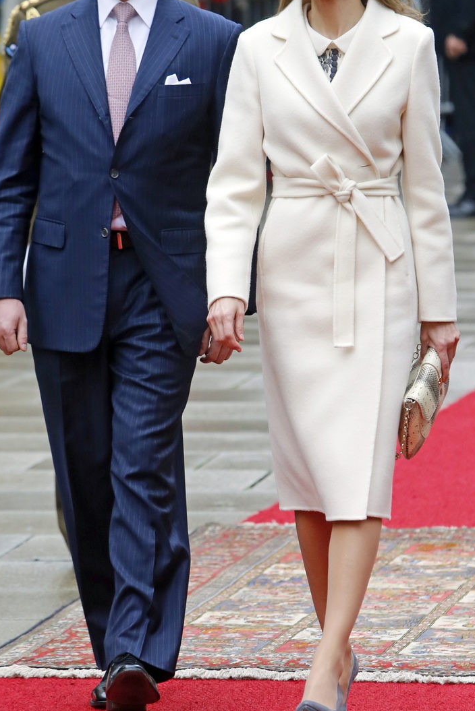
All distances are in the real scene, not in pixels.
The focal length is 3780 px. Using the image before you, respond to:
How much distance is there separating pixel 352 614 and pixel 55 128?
1.41m

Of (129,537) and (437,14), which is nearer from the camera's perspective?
(129,537)

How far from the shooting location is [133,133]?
8517 mm

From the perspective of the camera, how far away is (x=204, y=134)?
28.7 ft

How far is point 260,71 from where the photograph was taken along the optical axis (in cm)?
825

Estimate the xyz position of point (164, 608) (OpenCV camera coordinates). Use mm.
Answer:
(-161, 563, 8422)

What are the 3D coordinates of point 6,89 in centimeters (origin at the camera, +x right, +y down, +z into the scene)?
(-54, -62, 877)

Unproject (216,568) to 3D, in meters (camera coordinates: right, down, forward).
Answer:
(-0.06, 0.62, 10.99)

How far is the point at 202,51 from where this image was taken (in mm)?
8694

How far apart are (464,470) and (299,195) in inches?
206

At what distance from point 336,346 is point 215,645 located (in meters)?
1.59

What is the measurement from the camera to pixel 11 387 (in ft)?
55.7

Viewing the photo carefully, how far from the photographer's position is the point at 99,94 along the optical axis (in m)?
8.55

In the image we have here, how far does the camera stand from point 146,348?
27.8 ft

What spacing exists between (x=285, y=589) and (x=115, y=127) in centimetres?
232

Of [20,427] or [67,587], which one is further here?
[20,427]

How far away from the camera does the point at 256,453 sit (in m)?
14.1

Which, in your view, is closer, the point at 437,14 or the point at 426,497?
the point at 426,497

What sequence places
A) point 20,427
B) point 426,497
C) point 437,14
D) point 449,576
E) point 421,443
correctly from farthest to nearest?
1. point 437,14
2. point 20,427
3. point 426,497
4. point 449,576
5. point 421,443

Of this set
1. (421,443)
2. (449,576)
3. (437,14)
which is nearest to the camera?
(421,443)

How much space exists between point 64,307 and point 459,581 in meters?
2.38

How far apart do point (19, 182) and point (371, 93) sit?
39.1 inches

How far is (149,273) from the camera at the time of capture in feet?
27.8
